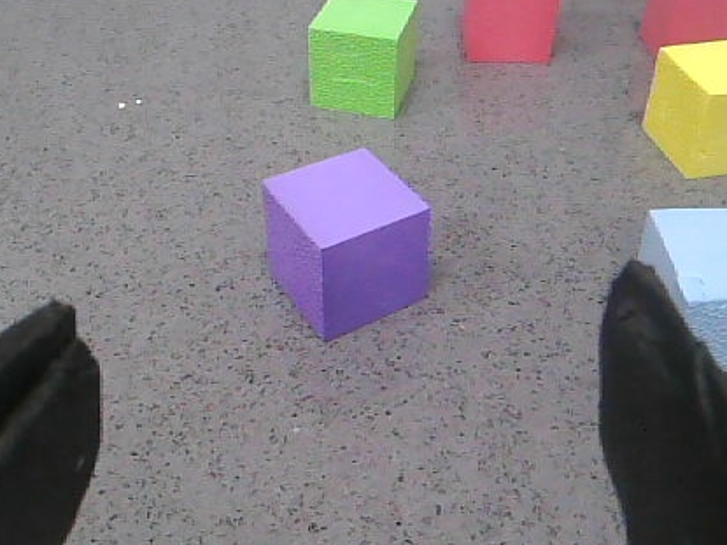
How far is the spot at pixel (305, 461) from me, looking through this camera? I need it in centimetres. The depth is 36.7 centimetres.
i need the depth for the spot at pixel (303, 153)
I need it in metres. The depth is 0.538 metres.
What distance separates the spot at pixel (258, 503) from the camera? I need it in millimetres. Estimated at 353 millimetres.
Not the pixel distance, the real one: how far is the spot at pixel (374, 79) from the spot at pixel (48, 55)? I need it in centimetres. Best guess: 26.0 centimetres.
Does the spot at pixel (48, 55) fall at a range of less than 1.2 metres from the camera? yes
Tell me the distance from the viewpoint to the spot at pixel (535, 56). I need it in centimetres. The spot at pixel (535, 56) sits about 62.3 centimetres away.
